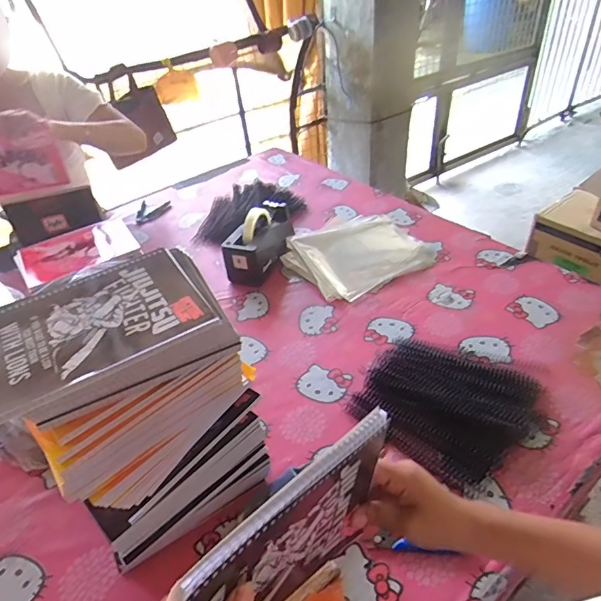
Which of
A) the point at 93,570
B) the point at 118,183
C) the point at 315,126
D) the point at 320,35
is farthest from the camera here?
the point at 315,126

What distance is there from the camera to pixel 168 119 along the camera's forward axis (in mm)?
1805

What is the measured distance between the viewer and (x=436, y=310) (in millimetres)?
837

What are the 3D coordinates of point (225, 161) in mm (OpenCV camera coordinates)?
(-343, -638, 2075)

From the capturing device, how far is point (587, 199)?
5.922ft

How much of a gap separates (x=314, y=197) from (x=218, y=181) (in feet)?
0.968

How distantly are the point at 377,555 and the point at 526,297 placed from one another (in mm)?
548

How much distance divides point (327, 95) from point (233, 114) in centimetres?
55.9

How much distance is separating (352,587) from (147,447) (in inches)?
10.77

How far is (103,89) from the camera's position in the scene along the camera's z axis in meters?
1.630

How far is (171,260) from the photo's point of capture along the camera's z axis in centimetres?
50.5

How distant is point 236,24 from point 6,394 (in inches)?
78.06

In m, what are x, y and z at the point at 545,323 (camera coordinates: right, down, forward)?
(0.427, 0.041, 0.790)

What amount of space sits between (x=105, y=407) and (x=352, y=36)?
2.041 metres

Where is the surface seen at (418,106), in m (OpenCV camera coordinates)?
(0.685, -1.124, 2.624)

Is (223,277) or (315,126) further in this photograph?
(315,126)

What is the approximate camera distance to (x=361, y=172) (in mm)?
2450

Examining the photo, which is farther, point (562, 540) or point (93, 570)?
point (93, 570)

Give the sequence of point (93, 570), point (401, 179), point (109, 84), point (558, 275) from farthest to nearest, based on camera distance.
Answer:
point (401, 179) → point (109, 84) → point (558, 275) → point (93, 570)

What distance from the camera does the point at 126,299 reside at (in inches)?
18.03

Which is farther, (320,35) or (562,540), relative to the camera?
(320,35)

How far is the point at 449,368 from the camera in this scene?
2.262ft

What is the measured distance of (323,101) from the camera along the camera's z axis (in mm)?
2411
